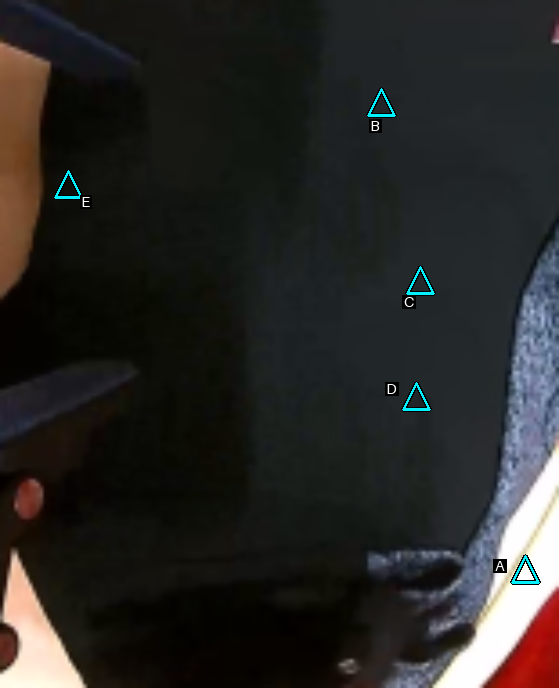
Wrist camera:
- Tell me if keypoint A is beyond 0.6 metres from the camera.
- no
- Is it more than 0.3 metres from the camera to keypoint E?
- no
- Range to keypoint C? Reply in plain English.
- In camera coordinates, keypoint C has a depth of 0.163 metres.
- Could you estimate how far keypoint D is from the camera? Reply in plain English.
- Keypoint D sits 0.181 metres from the camera.
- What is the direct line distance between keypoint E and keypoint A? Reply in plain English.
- The estimated distance from keypoint A to keypoint E is 0.283 metres.
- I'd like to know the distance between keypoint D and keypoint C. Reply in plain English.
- As the crow flies, keypoint D to keypoint C is 0.041 metres.
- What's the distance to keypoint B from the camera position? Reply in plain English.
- Keypoint B has a depth from the camera of 0.132 metres.
